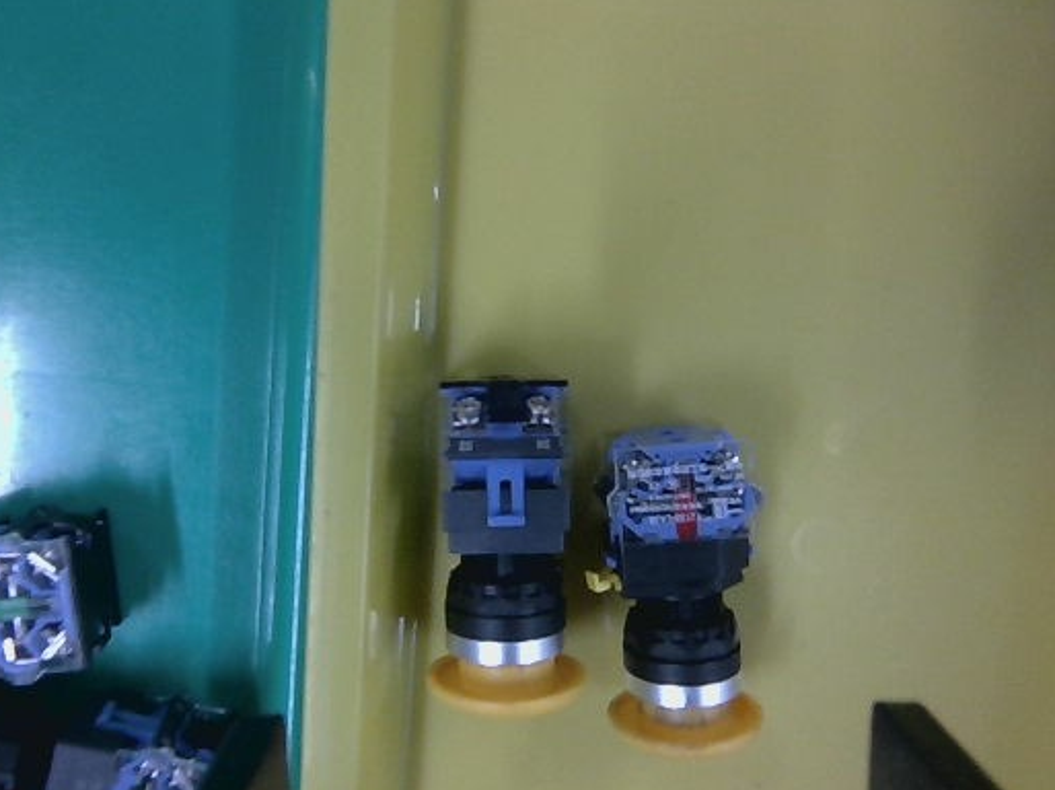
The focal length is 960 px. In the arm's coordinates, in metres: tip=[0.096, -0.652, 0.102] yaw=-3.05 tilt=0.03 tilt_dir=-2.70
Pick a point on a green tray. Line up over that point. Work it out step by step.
Green tray: at (83, 75)
Spot straight below the gripper: (547, 613)
Gap right in the picture: about -0.108 m
Gap up in the picture: about 0.126 m
Picture right, in the arm's axes = (cos(yaw), sin(yaw)) = (cos(-3.05), sin(-3.05)) = (-0.996, -0.091)
Picture up, in the arm's axes = (-sin(yaw), cos(yaw)) = (0.091, -0.996)
Move = gap right * picture right + gap up * picture up = -0.108 * (-0.996, -0.091) + 0.126 * (0.091, -0.996) = (0.119, -0.116) m
Target = tip + move = (0.096, -0.652) + (0.119, -0.116) = (0.215, -0.768) m
Length of the move = sqrt(0.119^2 + (-0.116)^2) = 0.166 m
Lined up before the move (within 0.02 m)? 0.166 >= 0.02, so no
